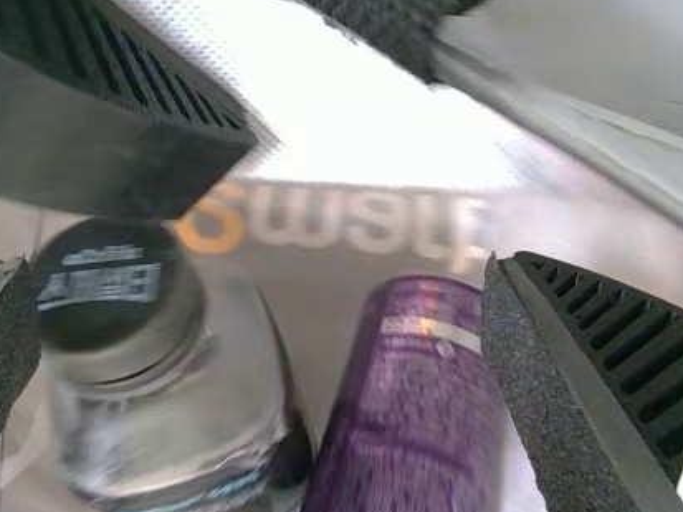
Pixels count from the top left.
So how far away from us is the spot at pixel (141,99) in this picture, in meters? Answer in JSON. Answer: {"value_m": 0.095}
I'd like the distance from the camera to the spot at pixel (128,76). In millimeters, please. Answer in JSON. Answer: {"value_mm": 95}
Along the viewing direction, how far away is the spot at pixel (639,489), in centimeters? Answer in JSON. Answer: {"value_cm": 6.6}
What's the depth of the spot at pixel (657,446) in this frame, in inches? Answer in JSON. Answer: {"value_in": 2.8}
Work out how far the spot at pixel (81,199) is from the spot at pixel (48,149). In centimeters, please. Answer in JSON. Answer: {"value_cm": 1.1}
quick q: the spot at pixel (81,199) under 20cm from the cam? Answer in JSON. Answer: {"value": true}
